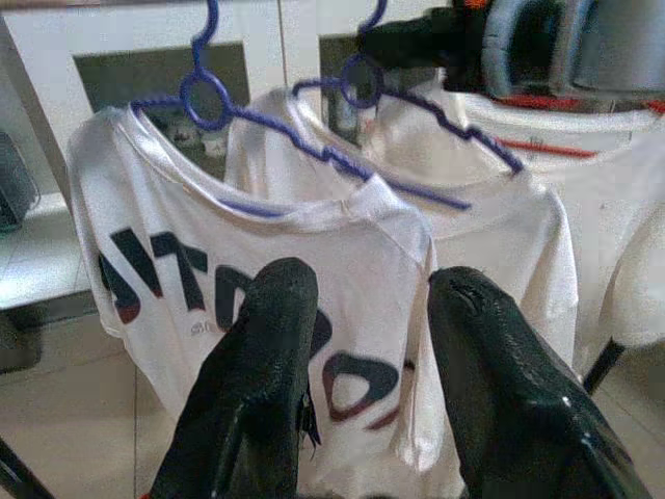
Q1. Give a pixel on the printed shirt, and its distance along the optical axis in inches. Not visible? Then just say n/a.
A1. [261, 228], 13.0 in

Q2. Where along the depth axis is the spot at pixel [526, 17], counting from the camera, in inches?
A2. 8.4

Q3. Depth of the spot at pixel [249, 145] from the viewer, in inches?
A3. 14.4

